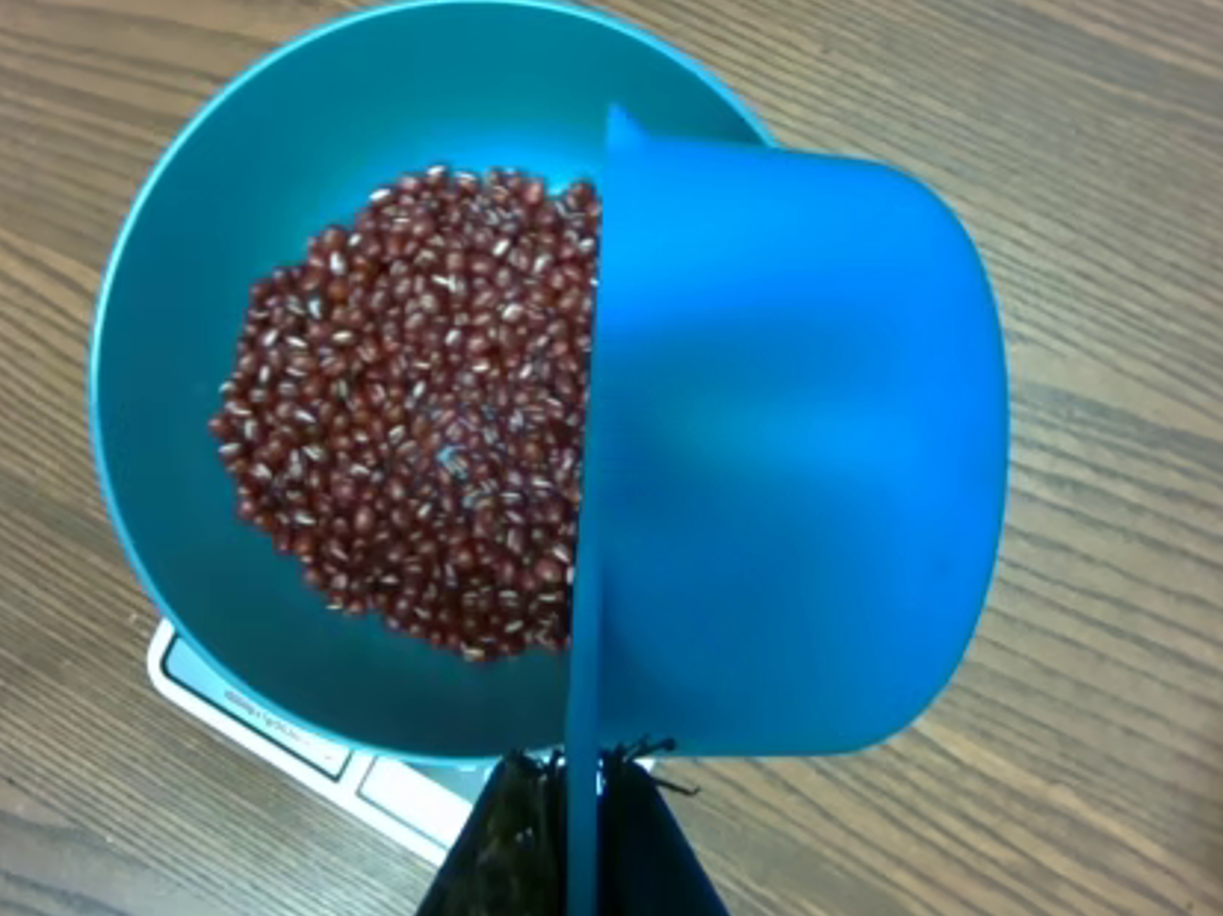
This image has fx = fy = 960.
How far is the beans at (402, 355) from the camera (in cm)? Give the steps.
Physical size ≈ 11.9 cm
Opposite edges: (382, 621), (416, 173)
Apparent size = √((416 - 382)² + (621 - 173)²) = 449 px
Depth = focal length · physical size / apparent size = 960 · 11.9 / 449 = 25.4 cm
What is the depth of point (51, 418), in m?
0.320
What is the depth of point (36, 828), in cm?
31.4
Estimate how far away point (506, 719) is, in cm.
22.3
